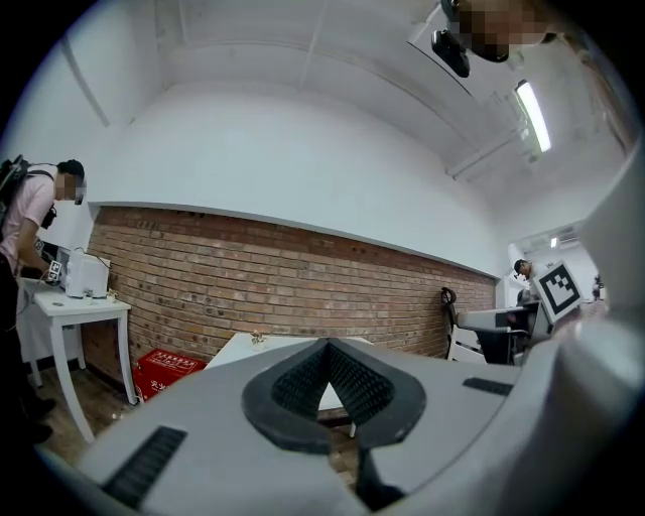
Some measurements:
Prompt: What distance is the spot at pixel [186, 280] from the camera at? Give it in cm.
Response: 72.5

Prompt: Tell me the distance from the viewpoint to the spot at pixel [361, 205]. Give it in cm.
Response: 101.8

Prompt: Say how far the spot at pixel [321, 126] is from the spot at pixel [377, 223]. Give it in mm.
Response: 996

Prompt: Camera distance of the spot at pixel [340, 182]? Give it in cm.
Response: 100.2

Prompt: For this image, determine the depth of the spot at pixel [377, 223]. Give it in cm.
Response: 103.0

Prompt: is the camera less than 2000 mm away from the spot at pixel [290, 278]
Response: yes

